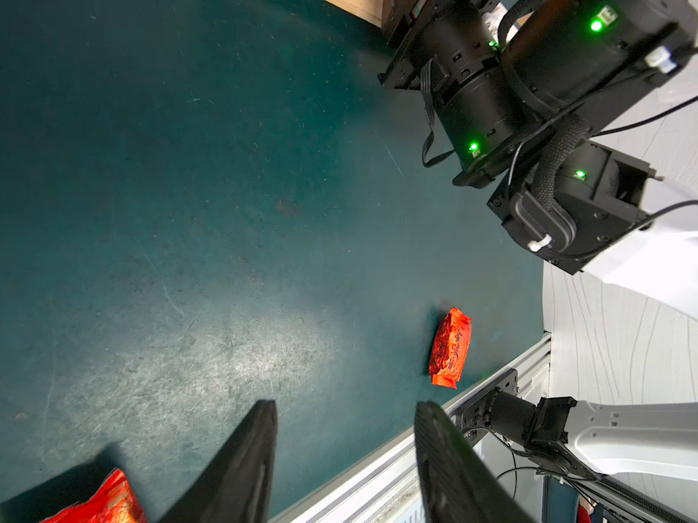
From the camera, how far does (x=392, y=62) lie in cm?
23.1

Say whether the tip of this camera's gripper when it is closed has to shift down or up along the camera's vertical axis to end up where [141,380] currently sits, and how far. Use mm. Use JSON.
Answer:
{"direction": "down", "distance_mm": 25}

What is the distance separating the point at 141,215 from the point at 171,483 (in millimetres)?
176

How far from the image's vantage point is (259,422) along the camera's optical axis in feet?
0.27

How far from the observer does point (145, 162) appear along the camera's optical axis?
0.602 feet

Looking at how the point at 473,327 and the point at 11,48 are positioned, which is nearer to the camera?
the point at 11,48

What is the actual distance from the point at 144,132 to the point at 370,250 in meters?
0.21

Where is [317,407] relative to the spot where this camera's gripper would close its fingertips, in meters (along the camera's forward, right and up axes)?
(0.188, -0.030, -0.083)

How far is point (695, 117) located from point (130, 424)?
85.2cm

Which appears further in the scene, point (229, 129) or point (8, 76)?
point (229, 129)

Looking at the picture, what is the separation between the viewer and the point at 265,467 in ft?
0.27

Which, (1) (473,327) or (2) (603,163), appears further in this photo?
(1) (473,327)

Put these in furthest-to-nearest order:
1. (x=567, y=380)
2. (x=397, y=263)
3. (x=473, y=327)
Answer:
(x=567, y=380)
(x=473, y=327)
(x=397, y=263)

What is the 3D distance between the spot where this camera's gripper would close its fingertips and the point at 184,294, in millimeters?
159

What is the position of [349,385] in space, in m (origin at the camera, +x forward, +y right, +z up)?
(0.308, 0.000, -0.120)

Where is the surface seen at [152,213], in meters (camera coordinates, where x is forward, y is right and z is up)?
(0.188, -0.128, 0.029)

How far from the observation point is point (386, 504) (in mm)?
359

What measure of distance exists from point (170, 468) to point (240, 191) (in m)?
0.19

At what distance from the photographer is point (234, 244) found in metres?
0.22

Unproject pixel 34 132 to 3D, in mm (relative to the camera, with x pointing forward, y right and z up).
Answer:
(153, -168, 65)

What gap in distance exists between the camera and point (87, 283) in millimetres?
172

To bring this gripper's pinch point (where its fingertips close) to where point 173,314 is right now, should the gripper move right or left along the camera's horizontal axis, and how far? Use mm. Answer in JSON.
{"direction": "left", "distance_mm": 120}

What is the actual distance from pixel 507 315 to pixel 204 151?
538 millimetres

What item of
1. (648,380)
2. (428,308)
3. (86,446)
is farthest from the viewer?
(648,380)

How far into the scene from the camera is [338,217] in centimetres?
28.2

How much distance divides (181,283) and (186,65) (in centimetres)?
13.9

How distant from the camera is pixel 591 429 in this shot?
0.38 metres
